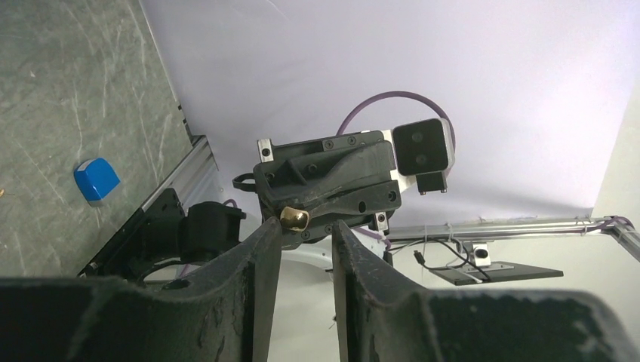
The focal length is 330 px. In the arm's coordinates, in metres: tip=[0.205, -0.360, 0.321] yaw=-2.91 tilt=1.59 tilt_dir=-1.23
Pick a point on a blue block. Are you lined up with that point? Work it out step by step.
Blue block: pixel (94, 173)
Going straight down, the gripper lands at: (303, 221)
Error right in the picture ≈ 0.107 m, ignoring height (the point only appears left of the landing spot because of the viewpoint)
Error up in the picture ≈ 0.191 m
Picture right, in the arm's axes = (cos(yaw), sin(yaw)) = (cos(-2.91), sin(-2.91)) = (-0.973, -0.230)
Picture up, in the arm's axes = (-sin(yaw), cos(yaw)) = (0.230, -0.973)
Move = error right × picture right + error up × picture up = 0.107 × (-0.973, -0.230) + 0.191 × (0.230, -0.973) = (-0.060, -0.210) m
Target = tip + move = (0.205, -0.360) + (-0.060, -0.210) = (0.145, -0.570) m
Length of the move = √((-0.060)² + (-0.210)²) = 0.218 m
Lined up (within 0.02 m)? 0.218 ≥ 0.02, so no
